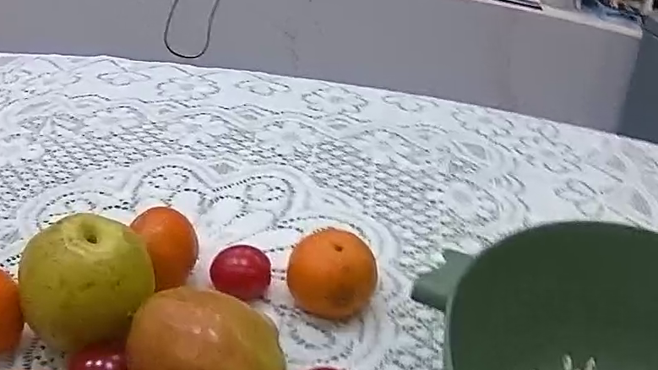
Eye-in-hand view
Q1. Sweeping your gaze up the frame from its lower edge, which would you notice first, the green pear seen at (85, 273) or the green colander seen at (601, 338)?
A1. the green colander

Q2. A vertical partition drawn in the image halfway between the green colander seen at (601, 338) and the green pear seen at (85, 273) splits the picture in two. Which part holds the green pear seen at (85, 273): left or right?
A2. left

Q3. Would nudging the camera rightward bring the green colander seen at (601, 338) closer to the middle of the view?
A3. yes

